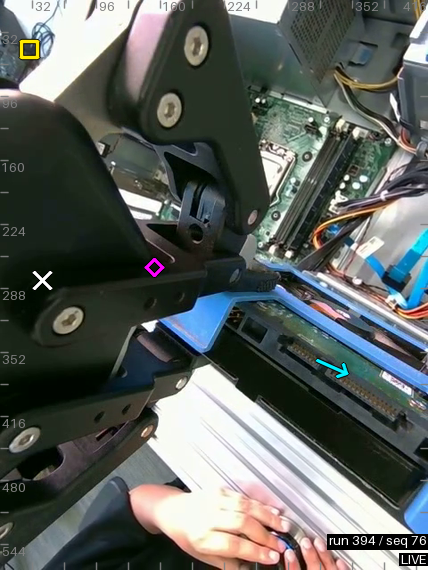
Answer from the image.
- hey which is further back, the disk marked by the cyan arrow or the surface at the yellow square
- Ranking the disk marked by the cyan arrow and the surface at the yellow square by depth, the farther comes out as the surface at the yellow square.
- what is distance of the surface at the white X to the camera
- The range from the camera to the surface at the white X is 63 mm.
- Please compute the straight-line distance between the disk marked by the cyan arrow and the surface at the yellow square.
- The surface at the yellow square lies at a distance from the disk marked by the cyan arrow of about 2481 mm.
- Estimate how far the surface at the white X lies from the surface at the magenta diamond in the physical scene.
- A straight line from the surface at the magenta diamond to the surface at the white X would be 28 mm long.
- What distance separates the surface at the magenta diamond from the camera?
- Measured from the camera, the surface at the magenta diamond is 86 mm away.
